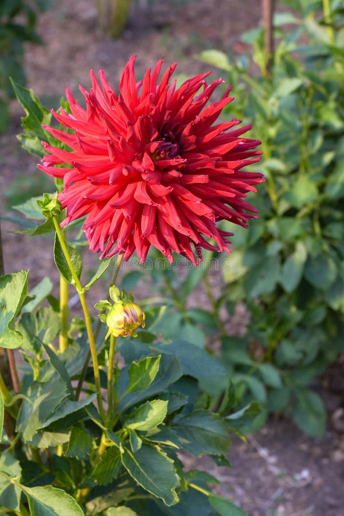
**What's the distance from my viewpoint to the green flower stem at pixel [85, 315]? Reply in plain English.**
The depth is 68.6 cm.

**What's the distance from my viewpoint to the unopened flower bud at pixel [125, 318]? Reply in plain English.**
The depth is 64.9 cm.

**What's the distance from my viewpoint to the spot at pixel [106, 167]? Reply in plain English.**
The depth is 66.0 cm.

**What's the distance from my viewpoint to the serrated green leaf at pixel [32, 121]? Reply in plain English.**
The depth is 77.6 cm.

